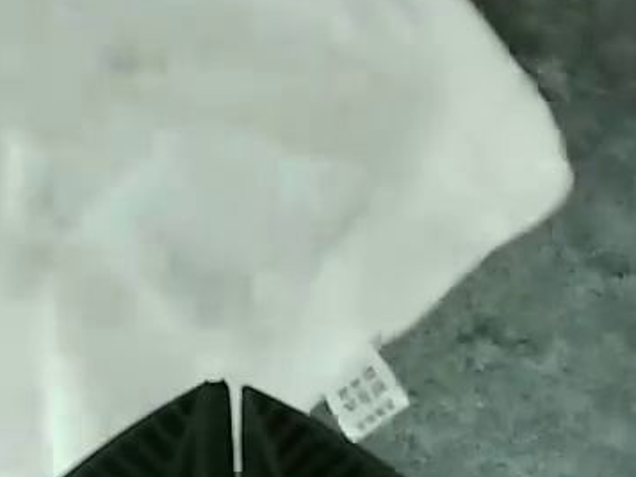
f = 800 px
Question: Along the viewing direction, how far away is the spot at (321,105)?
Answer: The estimated depth of the spot at (321,105) from the camera is 143 millimeters.

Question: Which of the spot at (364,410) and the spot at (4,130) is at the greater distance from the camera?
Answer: Seen from the camera, of the spot at (364,410) and the spot at (4,130) the further one is the spot at (364,410).

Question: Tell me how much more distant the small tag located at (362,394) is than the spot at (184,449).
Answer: The additional distance from the camera to the small tag located at (362,394), beyond the spot at (184,449), is 65 millimeters.

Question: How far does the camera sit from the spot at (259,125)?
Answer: The estimated depth of the spot at (259,125) from the camera is 144 millimeters.

